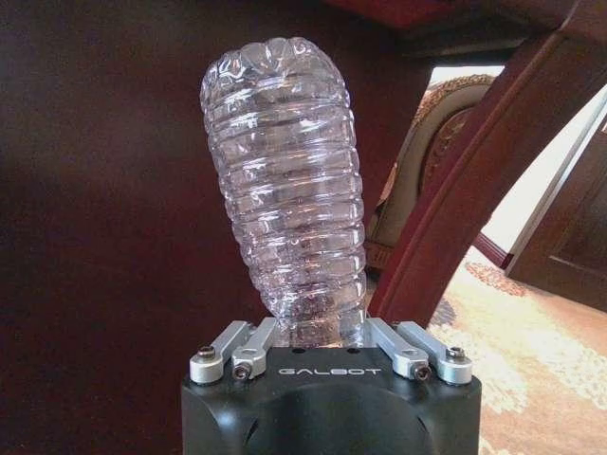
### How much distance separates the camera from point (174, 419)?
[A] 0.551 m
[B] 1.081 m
A

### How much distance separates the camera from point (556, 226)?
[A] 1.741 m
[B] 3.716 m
A

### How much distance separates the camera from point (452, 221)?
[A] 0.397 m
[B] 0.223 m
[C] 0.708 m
A

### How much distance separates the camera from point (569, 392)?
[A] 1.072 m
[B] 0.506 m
A

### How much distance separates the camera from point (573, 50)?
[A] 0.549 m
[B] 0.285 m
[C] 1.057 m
B

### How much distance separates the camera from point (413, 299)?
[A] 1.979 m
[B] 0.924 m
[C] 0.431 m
C

